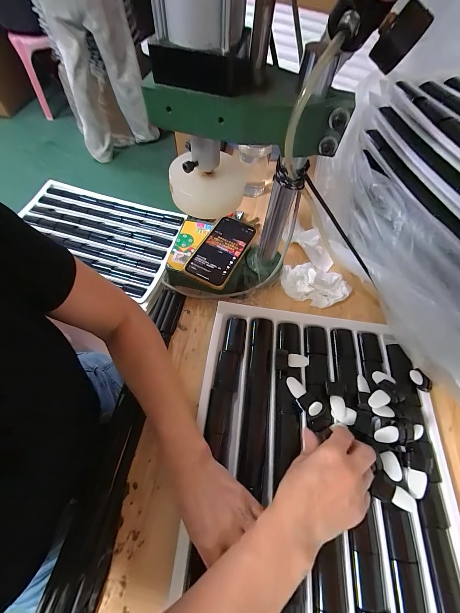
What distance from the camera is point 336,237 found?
0.49 m

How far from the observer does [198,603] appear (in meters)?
0.20

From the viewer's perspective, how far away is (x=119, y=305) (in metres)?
0.31

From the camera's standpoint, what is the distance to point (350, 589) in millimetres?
288

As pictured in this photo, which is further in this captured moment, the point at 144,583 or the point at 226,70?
the point at 144,583

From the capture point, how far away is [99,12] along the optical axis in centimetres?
135.0

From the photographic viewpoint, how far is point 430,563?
30.0cm

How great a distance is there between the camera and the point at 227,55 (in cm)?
20.6

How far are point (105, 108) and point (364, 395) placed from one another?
235.4 cm

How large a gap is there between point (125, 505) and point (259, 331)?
0.29 meters

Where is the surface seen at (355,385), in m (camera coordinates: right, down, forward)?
(0.185, 0.117, 0.386)

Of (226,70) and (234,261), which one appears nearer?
(226,70)

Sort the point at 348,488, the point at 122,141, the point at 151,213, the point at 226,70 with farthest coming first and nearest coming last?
the point at 122,141 → the point at 151,213 → the point at 348,488 → the point at 226,70

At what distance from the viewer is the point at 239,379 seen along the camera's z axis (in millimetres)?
396

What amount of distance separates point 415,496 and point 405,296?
255 millimetres

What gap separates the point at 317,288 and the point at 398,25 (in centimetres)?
33.6

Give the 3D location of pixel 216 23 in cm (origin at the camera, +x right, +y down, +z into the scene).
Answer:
(-1.0, -21.5, 19.9)

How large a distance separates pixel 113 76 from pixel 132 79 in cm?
16.5

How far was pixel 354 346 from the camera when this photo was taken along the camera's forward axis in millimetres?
426

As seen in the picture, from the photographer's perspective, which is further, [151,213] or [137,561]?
[151,213]

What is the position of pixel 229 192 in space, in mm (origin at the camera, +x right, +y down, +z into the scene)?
(0, -143, 329)

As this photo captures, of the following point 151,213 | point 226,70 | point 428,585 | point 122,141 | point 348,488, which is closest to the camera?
point 226,70

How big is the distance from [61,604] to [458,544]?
45.2cm
